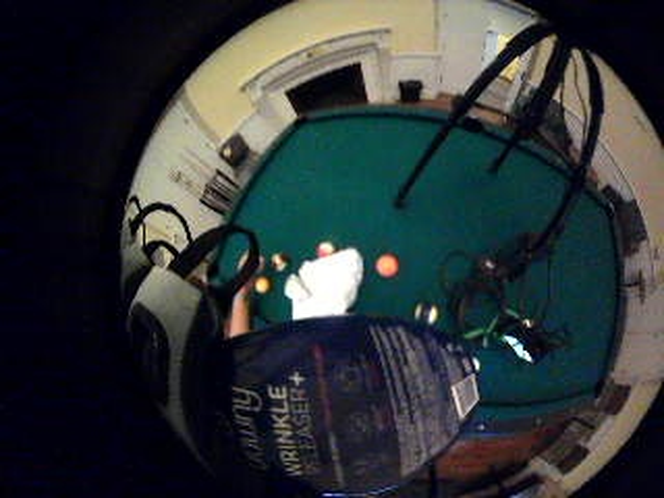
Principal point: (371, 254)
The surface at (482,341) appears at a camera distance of 33.7cm.
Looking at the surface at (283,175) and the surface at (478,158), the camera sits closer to the surface at (478,158).
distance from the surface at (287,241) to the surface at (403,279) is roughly 47.2cm
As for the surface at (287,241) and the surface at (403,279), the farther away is the surface at (287,241).
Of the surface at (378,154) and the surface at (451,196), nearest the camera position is the surface at (451,196).
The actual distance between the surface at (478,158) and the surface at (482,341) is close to 67.4cm.
